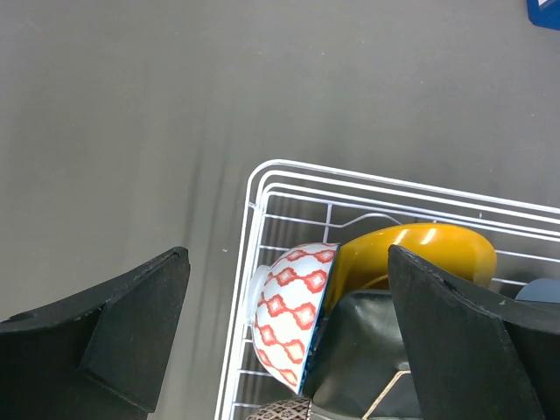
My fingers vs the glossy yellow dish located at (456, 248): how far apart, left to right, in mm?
right by 123

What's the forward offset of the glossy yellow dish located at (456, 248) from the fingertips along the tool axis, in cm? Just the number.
5.7

